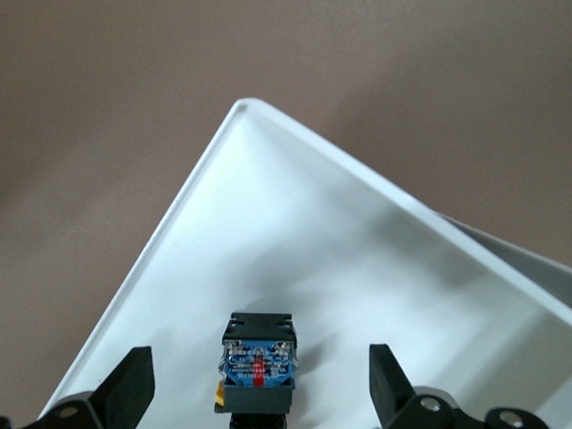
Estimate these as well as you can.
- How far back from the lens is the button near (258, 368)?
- I'd estimate 0.170 meters.
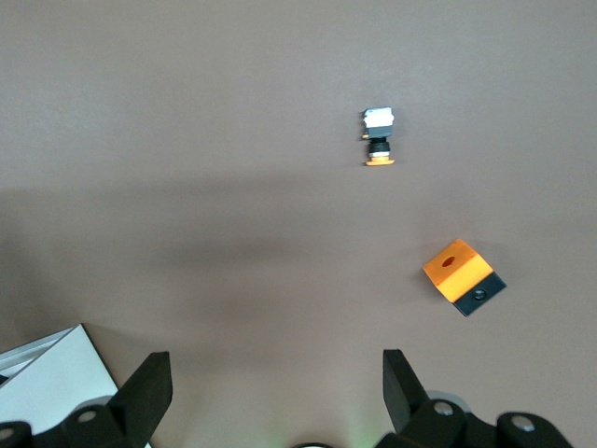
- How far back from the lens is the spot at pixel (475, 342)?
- I'd estimate 0.593 meters.
